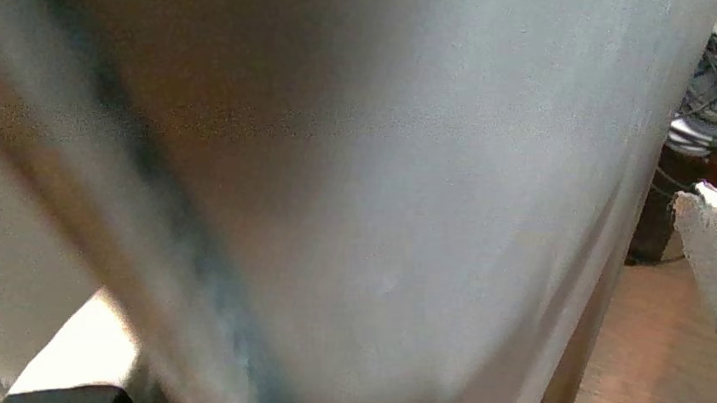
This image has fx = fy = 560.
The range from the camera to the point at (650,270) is 39.7 inches.
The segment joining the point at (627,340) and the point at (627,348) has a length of 0.7 inches.
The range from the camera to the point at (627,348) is 35.2 inches.
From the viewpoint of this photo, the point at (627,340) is 35.6 inches away.
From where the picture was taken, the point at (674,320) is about 36.5 inches away.
